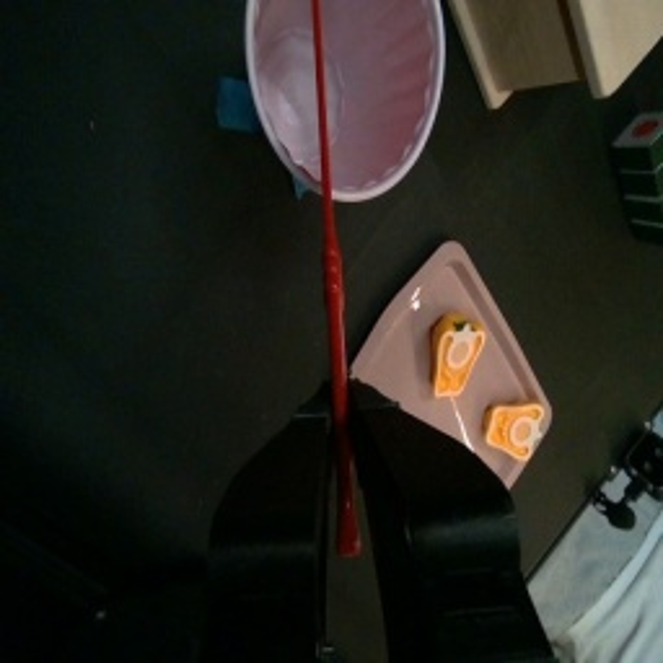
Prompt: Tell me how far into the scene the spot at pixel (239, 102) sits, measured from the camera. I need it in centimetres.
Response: 25.3 cm

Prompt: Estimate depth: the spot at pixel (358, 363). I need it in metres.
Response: 0.322 m

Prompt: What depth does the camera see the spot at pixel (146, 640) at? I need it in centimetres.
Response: 33.1 cm

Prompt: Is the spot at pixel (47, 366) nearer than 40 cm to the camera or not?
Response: Yes

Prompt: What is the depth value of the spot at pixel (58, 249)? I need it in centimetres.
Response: 24.9 cm

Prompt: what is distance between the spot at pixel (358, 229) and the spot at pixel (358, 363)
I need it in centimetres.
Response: 7.9 cm

